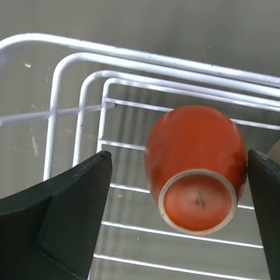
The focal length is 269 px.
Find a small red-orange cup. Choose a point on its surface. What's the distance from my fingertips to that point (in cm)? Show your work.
Where the fingertips would meet: at (178, 157), depth ≈ 14.9 cm
Small red-orange cup: at (197, 163), depth ≈ 12.6 cm
Ahead = object depth - fingertip depth = 12.6 - 14.9 = -2.3 cm
Right of the fingertips ≈ 0.9 cm
Down from the fingertips ≈ 0.0 cm
Distance = √(ahead² + right² + down²) = √((-2.3)² + 0.9² + 0.0²) = 2.5 cm
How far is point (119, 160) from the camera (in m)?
0.206
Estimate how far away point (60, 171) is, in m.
0.207
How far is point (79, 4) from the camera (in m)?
0.186
